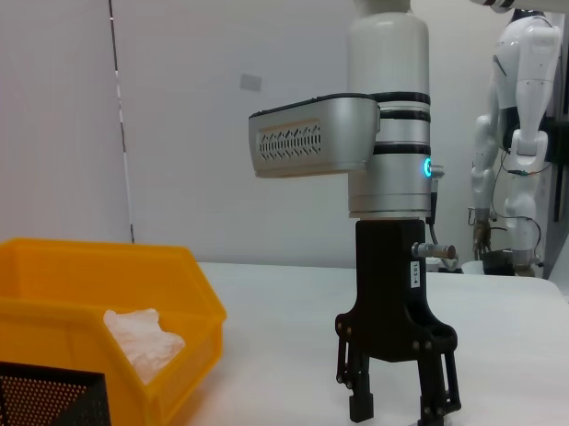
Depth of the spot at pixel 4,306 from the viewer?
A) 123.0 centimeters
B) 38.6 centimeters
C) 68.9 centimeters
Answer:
B
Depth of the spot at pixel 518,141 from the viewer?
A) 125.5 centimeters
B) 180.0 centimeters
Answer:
B
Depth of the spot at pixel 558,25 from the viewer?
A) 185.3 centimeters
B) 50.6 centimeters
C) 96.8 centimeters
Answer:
A
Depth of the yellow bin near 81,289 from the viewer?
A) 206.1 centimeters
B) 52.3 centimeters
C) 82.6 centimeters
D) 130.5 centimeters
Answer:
B
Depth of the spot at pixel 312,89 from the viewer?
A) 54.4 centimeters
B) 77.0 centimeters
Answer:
B
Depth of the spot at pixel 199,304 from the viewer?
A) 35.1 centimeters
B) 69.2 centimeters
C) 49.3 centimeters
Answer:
C
